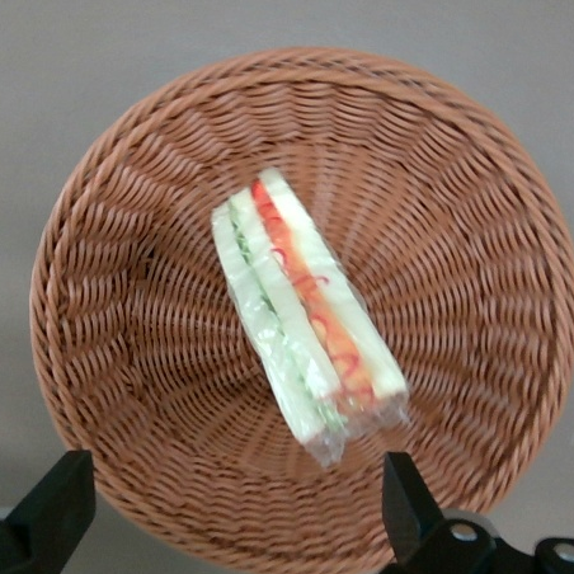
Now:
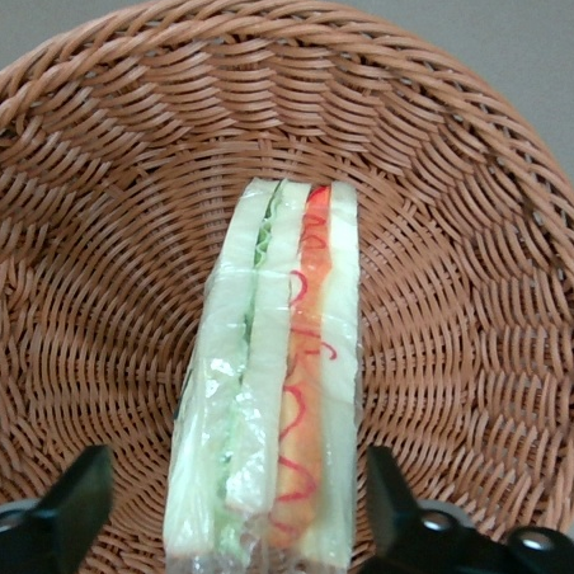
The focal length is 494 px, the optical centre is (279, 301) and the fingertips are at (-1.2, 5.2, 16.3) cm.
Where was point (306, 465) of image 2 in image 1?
[345, 351]
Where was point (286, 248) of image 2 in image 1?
[258, 239]
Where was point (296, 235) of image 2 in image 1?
[260, 226]
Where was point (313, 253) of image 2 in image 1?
[275, 230]
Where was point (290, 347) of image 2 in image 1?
[298, 295]
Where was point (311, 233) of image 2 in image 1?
[268, 217]
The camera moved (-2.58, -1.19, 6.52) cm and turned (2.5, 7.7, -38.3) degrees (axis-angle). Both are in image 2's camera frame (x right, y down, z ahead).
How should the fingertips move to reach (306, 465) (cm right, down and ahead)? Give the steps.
Match in image 1: (345, 351)
Lens distortion: small
Without the rotation = (345, 351) rotated by (-2.5, -7.7, 38.3) degrees = (231, 380)
Disparity in y = 380 − 465 = -85 px
Pixels from centre = 380 − 301 = 79 px
Depth = (focal length × move down − pixels from centre × move ahead) / disparity = (494 × (-1.19) − 79 × 6.52) / (-85) = (-587.86 − 515.08) / (-85) = -1102.94 / (-85) = 13.0 cm
Right of the camera = (x − centre x) × depth / focal length = (306 − 279) × 13.0 / 494 = 0.7 cm
Down from the camera = (y − centre y) × depth / focal length = (465 − 301) × 13.0 / 494 = 4.3 cm
Offset = (right, down, depth) − fingertips = (0.7, 4.3, 13.0) − (-1.2, 5.2, 16.3) = (1.9, -0.9, -3.3) cm
Would closing now pinch that exact spot? maybe
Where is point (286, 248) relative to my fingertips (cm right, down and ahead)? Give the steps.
Match in image 1: (258, 239)
Lens distortion: small
Without the rotation = (258, 239) rotated by (-2.5, -7.7, 38.3) degrees = (232, 238)
Disparity in x = 232 − 286 = -54 px
Pixels from centre = 232 − 279 = -47 px
Depth = (focal length × move right − pixels from centre × move ahead) / disparity = (494 × (-2.58) − (-47) × 6.52) / (-54) = (-1274.52 − (-306.44)) / (-54) = -968.08 / (-54) = 17.9 cm
Right of the camera = (x − centre x) × depth / focal length = (286 − 279) × 17.9 / 494 = 0.3 cm
Down from the camera = (y − centre y) × depth / focal length = (248 − 301) × 17.9 / 494 = -1.9 cm
Offset = (right, down, depth) − fingertips = (0.3, -1.9, 17.9) − (-1.2, 5.2, 16.3) = (1.5, -7.1, 1.6) cm
Would closing now pinch that exact spot? no
